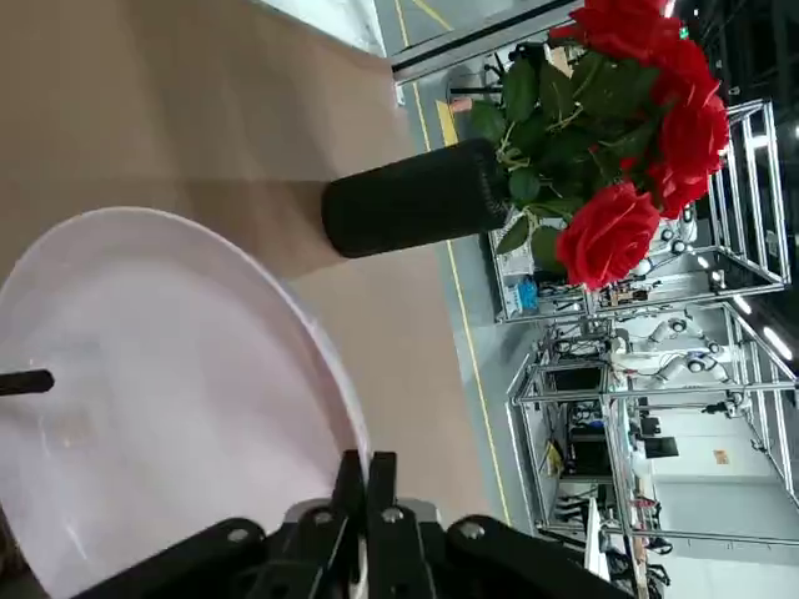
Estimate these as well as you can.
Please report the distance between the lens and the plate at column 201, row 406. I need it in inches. ~7.3 inches
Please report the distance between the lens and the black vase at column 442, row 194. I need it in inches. ~18.7 inches
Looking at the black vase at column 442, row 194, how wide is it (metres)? ~0.088 metres
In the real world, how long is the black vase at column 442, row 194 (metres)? ~0.201 metres
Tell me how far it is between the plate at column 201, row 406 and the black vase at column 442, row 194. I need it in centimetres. ~34.7 centimetres
